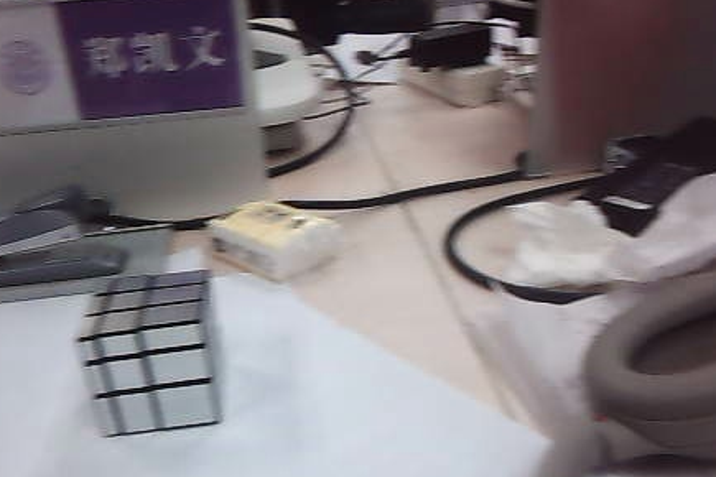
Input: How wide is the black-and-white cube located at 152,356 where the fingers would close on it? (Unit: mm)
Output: 61 mm
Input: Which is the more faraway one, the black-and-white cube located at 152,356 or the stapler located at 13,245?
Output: the stapler
